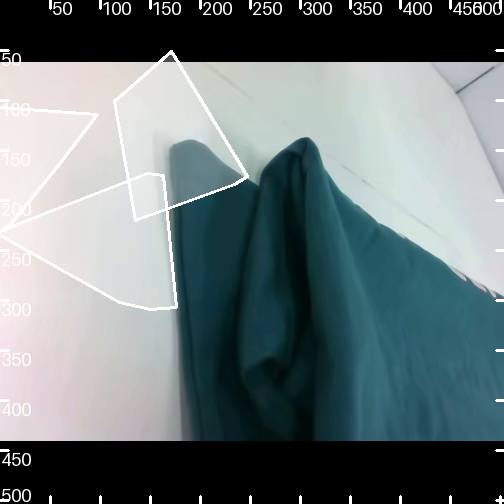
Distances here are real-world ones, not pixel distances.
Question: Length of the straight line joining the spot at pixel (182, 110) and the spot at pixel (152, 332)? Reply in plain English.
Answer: It comes to 15.1 cm.

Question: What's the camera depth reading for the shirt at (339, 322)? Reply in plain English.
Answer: Depth: 21.7 cm.

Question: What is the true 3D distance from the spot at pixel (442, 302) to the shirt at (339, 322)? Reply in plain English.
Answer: Looks like 25.5 cm.

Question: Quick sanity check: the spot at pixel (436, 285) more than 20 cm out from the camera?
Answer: Yes

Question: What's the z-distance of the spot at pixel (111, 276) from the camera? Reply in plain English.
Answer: About 20.1 cm from the camera.

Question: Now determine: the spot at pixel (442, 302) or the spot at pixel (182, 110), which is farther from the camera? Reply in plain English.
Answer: The spot at pixel (442, 302) is further.

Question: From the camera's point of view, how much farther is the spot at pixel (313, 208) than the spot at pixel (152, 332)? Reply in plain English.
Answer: Looks like 5.7 cm.

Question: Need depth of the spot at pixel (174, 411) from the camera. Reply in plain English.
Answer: Approximately 19.2 cm.

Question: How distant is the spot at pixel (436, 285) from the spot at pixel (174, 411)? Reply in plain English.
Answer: About 32.2 cm, straight-line.

